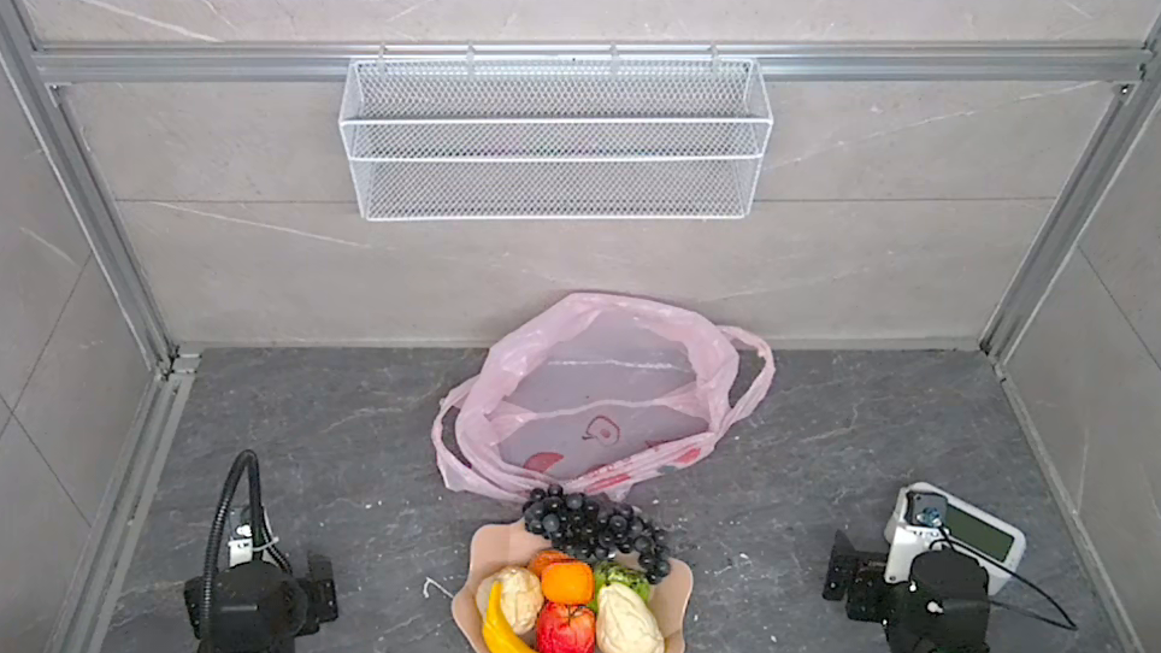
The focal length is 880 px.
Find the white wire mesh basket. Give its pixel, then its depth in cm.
(432, 151), 90.1 cm
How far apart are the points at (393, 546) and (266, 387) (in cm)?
31.9
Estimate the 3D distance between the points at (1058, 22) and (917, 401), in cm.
46.8
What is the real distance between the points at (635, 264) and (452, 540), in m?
0.44
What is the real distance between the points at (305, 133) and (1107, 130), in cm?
91.6
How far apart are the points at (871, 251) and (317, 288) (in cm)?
73.6
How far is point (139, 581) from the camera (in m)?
1.00
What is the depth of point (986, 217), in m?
1.11
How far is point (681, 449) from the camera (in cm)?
101.7
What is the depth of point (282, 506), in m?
1.07
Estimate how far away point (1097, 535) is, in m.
1.09
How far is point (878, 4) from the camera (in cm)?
90.6
